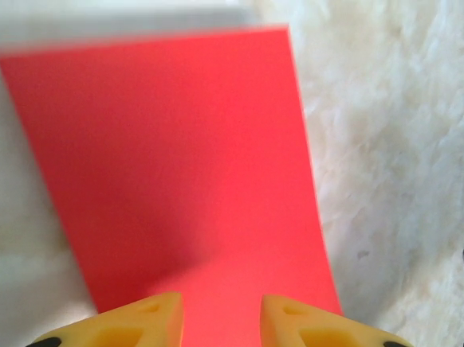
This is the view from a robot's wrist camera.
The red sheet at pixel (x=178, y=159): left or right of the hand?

Left.

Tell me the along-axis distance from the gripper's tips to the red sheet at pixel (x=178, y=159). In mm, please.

Around 34mm.

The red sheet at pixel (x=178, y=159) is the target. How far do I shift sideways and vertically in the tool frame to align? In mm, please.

Left 15mm and up 35mm.

